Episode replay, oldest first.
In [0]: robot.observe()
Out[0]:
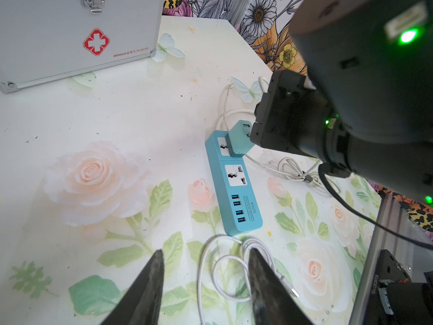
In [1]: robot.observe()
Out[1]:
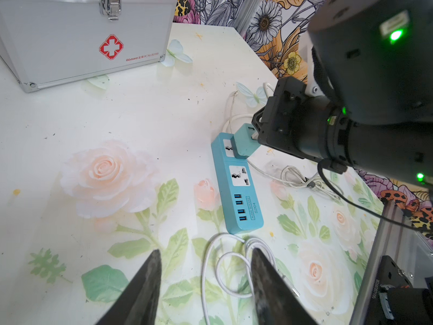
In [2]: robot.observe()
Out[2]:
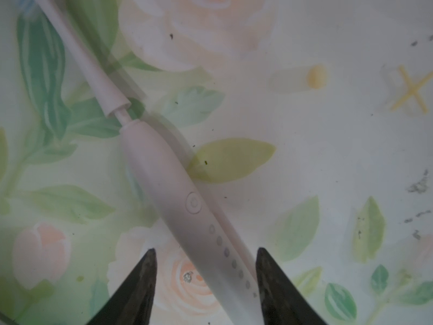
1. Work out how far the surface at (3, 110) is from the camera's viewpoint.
approx. 0.094 m
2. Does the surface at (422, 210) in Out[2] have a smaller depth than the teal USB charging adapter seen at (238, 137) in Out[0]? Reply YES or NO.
YES
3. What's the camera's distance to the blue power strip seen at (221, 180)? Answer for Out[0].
approx. 0.289 m
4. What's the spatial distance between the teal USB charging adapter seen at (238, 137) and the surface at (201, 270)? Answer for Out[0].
approx. 0.182 m
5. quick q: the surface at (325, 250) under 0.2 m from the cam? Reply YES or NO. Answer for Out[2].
YES
